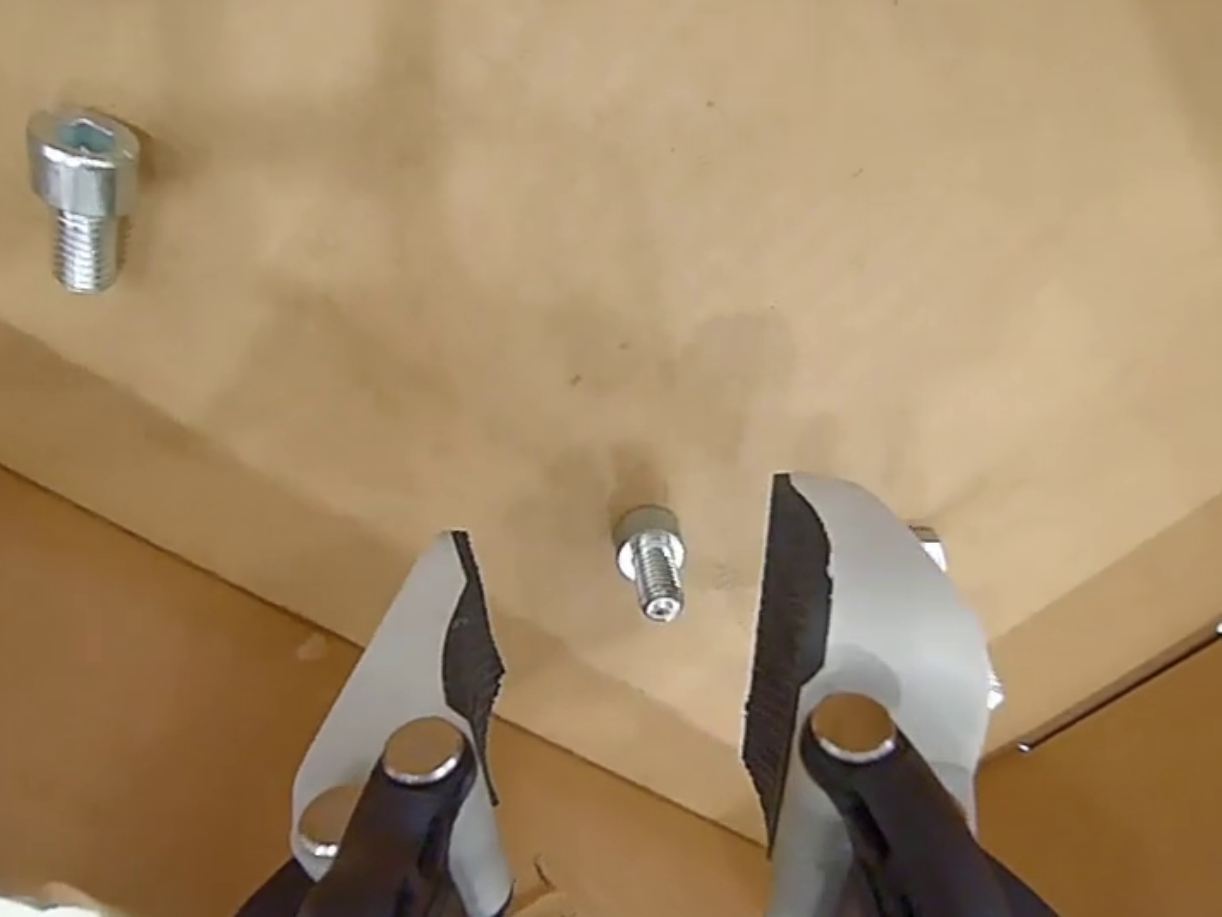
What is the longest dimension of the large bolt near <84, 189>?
2.3 centimeters
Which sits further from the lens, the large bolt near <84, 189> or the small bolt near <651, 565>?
the small bolt
